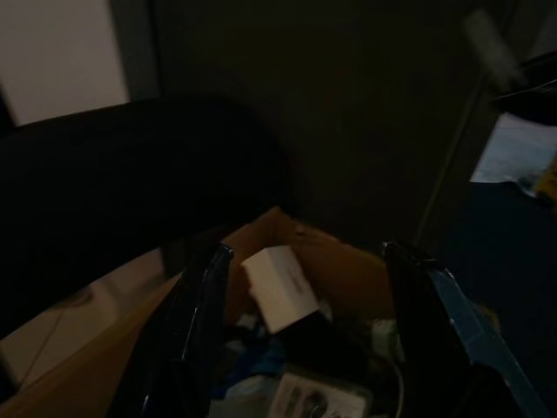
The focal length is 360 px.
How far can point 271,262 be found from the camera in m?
0.504

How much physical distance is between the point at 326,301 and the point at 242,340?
5.62 inches

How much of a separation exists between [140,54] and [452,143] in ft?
1.725

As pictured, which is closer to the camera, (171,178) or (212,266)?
(212,266)

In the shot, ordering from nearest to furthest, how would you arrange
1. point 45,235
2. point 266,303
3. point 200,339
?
point 200,339
point 45,235
point 266,303

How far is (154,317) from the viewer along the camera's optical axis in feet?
0.255

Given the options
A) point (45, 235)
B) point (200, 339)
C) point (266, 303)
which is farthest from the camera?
point (266, 303)

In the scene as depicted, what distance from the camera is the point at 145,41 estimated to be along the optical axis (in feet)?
1.693

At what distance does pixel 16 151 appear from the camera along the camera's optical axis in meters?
0.392

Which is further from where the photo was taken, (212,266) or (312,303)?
(312,303)

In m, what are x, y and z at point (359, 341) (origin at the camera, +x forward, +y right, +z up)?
(0.477, 0.103, -0.186)

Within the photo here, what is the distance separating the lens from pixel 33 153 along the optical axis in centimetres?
39.8

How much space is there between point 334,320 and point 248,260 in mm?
159

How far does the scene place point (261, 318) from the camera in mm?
521

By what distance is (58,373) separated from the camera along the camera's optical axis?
12.63 inches

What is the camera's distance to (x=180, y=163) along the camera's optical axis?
487 mm

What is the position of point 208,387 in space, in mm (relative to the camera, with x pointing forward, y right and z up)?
(77, -16, -40)

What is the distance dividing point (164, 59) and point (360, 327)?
49.5cm

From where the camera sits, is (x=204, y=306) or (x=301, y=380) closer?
(x=204, y=306)

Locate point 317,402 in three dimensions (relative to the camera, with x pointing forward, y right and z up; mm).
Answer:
(377, 37, -212)

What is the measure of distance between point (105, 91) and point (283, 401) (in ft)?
1.412

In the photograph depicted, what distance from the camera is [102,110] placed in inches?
18.09

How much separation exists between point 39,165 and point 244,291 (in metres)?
0.308
